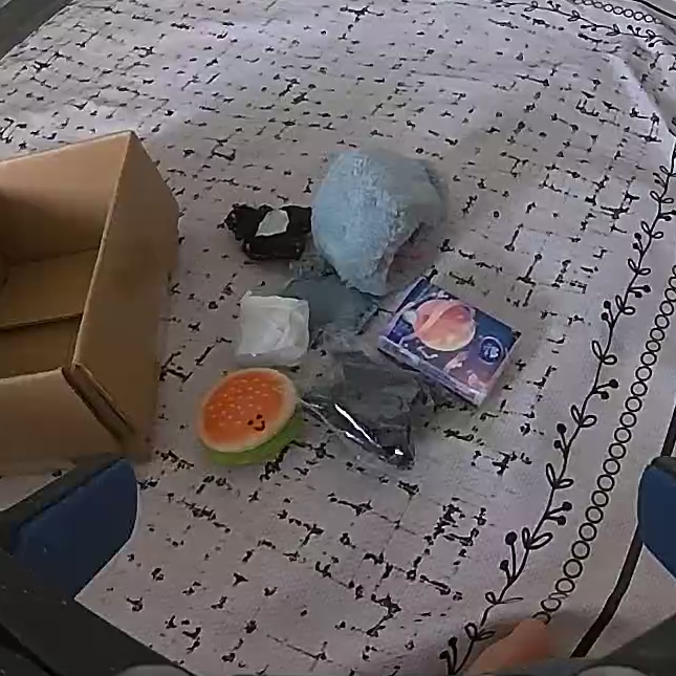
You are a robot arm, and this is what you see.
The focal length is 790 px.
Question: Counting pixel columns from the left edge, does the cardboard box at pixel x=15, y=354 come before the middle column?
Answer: yes

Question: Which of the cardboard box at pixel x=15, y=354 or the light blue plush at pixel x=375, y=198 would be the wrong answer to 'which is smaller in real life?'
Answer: the cardboard box

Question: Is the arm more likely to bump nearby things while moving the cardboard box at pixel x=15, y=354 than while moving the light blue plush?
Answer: yes

